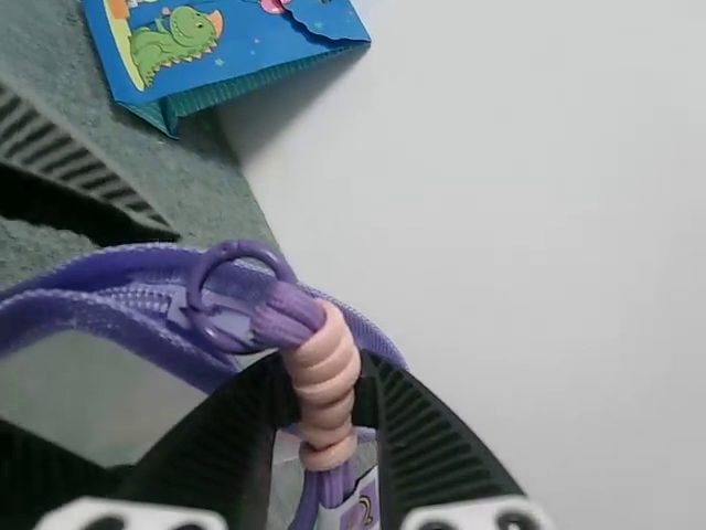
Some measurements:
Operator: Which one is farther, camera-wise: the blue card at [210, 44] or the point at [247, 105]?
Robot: The point at [247, 105]
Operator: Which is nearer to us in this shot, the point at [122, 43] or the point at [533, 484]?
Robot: The point at [533, 484]
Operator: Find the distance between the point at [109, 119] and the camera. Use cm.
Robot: ~47.8 cm
